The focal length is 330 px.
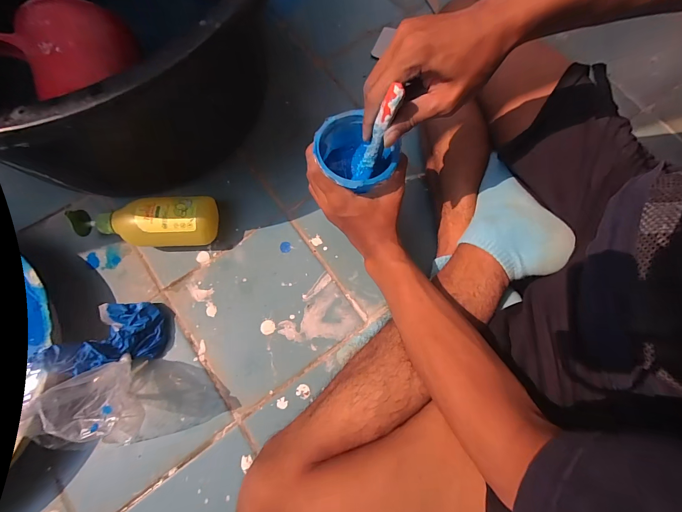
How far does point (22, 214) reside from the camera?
47.6cm

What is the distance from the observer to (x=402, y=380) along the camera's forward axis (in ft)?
0.996

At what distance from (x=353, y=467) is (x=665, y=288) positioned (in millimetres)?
285

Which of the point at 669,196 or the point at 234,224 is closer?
the point at 669,196

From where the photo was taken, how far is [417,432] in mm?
284

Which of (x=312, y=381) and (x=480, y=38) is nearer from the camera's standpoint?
(x=480, y=38)

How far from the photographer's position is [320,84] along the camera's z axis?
1.824ft

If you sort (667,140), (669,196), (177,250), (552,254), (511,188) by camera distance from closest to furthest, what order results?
(669,196)
(552,254)
(511,188)
(177,250)
(667,140)

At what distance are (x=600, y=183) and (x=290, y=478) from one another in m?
0.423

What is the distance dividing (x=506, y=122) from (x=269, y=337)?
16.77 inches

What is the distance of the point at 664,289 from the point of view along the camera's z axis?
25.4 centimetres

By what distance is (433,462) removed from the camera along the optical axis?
0.864 ft

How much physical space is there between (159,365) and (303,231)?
260 millimetres

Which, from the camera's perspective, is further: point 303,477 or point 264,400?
point 264,400

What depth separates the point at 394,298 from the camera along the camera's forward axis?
1.076 ft

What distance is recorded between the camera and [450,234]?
1.410ft

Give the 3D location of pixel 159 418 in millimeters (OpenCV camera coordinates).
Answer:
(-225, 202, 404)

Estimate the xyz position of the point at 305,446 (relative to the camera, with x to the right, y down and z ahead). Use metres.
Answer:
(-0.031, 0.168, 0.287)

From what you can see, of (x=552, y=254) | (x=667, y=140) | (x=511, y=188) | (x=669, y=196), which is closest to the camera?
(x=669, y=196)

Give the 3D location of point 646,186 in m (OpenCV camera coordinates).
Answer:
(0.285, -0.065, 0.304)

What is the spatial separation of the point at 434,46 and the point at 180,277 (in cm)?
40.9

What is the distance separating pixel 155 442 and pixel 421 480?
12.76 inches

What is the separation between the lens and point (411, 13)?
1.988ft
